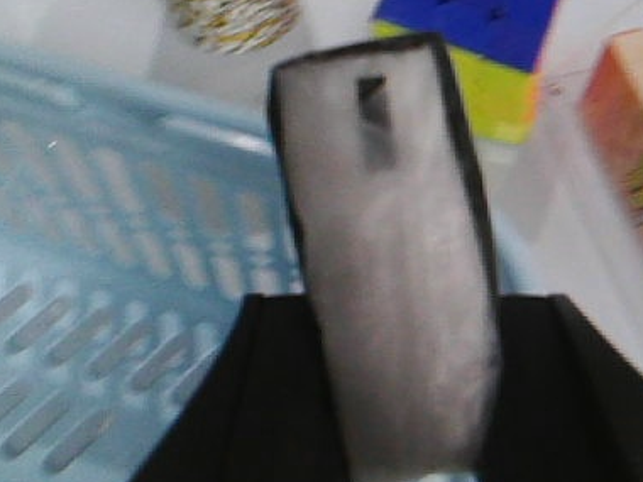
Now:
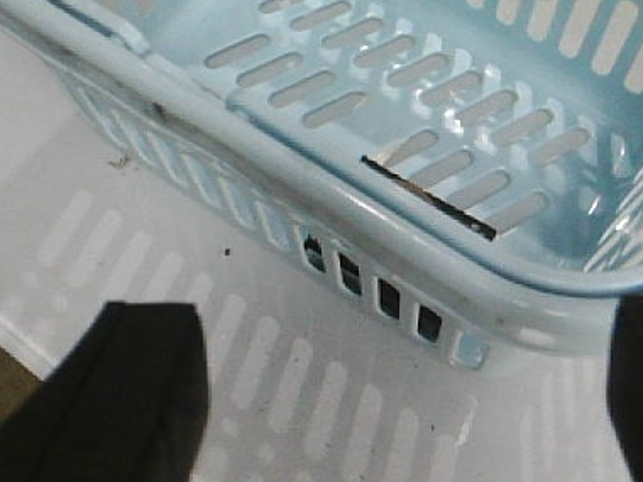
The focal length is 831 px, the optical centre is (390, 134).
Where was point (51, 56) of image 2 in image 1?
out of view
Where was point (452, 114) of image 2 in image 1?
hidden
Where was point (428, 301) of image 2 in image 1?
out of view
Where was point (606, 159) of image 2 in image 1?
hidden
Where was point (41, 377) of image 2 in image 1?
out of view
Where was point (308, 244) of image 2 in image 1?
out of view
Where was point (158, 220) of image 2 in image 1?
out of view
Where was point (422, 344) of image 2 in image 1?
out of view
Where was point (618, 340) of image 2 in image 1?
on the gripper
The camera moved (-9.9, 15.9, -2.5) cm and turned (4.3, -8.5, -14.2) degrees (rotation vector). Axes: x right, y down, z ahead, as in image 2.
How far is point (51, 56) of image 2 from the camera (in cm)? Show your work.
Same point in image 1: out of view, so can't triangulate
Depth by eye ~ 25.6 cm
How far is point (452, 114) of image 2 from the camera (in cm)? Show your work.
Same point in image 1: hidden, so can't triangulate
Depth by eye ~ 44.4 cm
